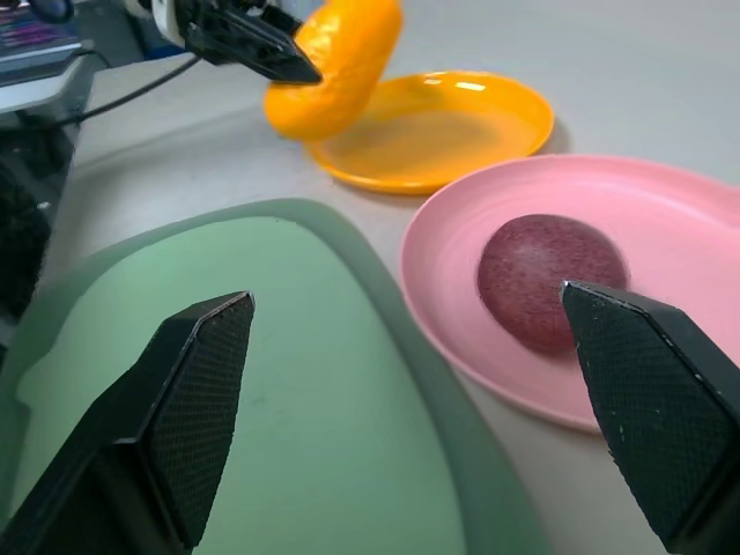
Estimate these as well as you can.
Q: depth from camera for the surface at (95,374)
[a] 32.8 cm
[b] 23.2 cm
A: b
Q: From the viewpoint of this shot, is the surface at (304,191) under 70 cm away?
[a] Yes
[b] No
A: a
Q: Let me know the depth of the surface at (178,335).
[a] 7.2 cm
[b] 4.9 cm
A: a
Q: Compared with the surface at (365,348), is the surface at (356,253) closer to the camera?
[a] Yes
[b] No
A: b
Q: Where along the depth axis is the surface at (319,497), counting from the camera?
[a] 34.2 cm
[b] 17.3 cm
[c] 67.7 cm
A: b
